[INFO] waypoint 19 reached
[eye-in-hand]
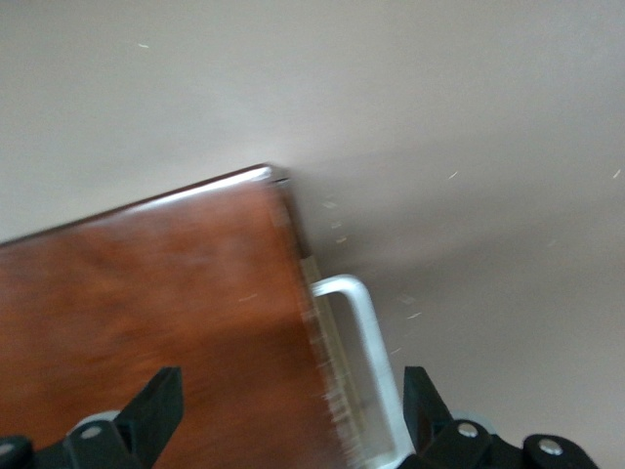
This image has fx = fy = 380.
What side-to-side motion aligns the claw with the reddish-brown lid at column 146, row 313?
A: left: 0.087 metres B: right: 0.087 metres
A
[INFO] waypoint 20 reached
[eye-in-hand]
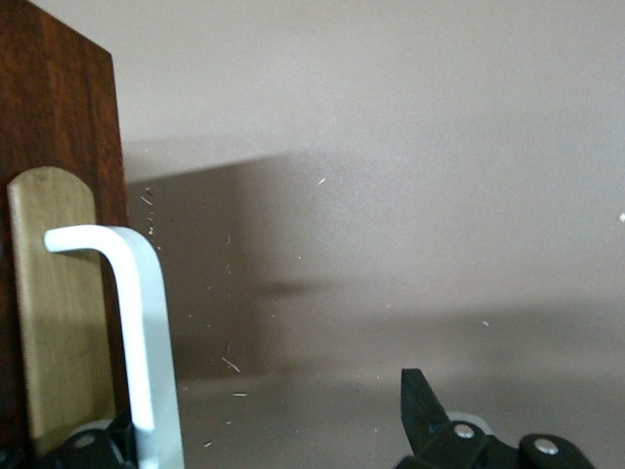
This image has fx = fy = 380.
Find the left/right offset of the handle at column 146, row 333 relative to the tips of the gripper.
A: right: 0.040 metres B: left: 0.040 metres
B
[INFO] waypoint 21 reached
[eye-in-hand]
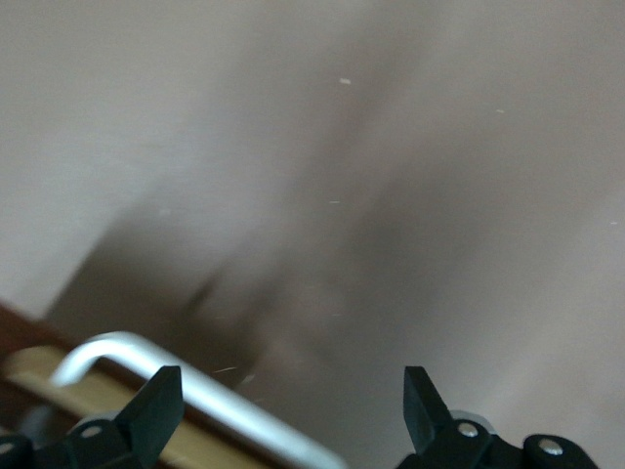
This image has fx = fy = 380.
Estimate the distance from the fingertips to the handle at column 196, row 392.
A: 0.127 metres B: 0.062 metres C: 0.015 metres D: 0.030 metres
A
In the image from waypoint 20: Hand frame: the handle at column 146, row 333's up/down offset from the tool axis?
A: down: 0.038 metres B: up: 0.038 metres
B
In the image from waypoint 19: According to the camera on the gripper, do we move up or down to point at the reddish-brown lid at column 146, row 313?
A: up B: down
A
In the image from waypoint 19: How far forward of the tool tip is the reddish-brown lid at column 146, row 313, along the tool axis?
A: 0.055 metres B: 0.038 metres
A
